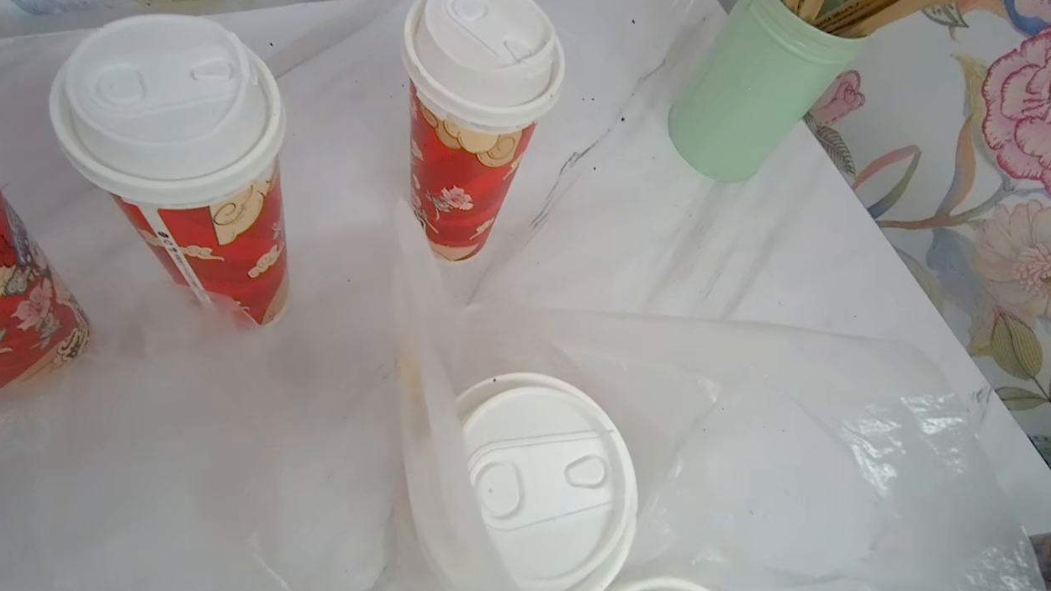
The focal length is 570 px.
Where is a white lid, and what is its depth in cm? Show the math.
Location: (481, 37)
Edges: (406, 24), (561, 80)
Span in the image = √((561 − 406)² + (80 − 24)²) = 165 px
Actual span ≈ 8.6 cm
Distance = focal length × actual span / span in the image = 570 × 8.6 / 165 = 29.7 cm
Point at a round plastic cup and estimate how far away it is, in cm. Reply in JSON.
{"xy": [548, 457], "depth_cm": 21.6}
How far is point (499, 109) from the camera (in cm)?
29.1
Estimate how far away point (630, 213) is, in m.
0.510
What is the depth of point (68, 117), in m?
0.230
